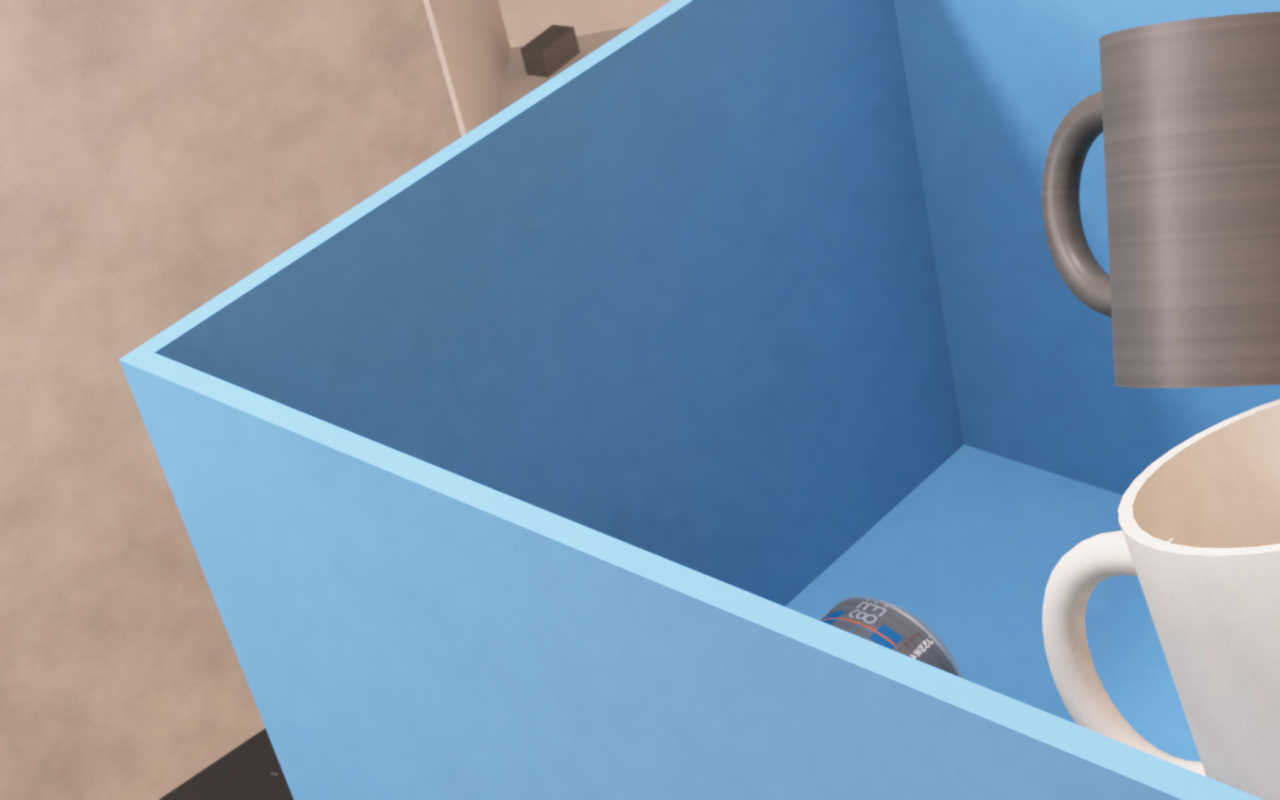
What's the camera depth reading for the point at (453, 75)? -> 81.3 inches
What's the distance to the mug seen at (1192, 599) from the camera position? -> 17.9 inches
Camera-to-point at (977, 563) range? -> 30.0 inches
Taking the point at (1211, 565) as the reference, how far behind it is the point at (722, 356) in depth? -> 10.2 inches
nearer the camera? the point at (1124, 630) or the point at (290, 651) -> the point at (290, 651)
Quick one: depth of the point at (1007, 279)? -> 29.9 inches
